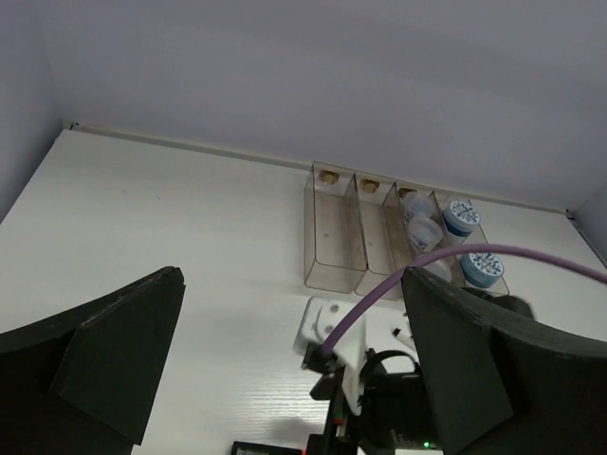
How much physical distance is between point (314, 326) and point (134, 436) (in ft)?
0.52

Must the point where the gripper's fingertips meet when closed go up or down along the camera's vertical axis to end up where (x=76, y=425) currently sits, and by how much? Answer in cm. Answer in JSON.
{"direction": "down", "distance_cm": 2.8}

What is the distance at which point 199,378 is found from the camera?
422mm

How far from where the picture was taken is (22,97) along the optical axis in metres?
0.54

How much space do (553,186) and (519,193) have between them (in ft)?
0.26

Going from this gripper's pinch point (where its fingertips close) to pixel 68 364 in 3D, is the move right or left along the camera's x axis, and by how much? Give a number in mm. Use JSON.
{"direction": "left", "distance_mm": 46}

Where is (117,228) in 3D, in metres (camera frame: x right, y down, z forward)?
(-0.270, -0.006, 0.527)

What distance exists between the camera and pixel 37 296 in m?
0.43

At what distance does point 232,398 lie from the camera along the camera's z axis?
16.42 inches

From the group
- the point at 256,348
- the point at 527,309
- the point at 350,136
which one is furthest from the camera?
the point at 350,136

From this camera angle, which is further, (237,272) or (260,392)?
(237,272)

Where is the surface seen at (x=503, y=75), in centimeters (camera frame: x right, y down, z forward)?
(35.8, -28.6, 66.8)

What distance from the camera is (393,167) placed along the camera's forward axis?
0.81 m

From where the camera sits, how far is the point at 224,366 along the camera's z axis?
43.8 cm

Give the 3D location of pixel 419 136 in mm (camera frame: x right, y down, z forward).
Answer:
(231, -195, 753)

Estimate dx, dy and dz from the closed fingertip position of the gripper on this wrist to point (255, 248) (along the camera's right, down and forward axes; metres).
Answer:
(-0.072, 0.008, 0.422)

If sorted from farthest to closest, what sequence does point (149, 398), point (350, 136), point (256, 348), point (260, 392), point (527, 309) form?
point (350, 136), point (256, 348), point (260, 392), point (527, 309), point (149, 398)

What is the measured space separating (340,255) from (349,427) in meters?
0.36

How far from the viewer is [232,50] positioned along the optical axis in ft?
1.99

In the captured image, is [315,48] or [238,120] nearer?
[315,48]

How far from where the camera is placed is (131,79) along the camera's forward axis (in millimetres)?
630

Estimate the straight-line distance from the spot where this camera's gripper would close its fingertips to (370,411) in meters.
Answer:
0.18

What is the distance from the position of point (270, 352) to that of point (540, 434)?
424 mm

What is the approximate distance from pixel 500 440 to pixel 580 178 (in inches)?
39.89

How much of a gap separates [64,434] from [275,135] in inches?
27.20

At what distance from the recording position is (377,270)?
609 mm
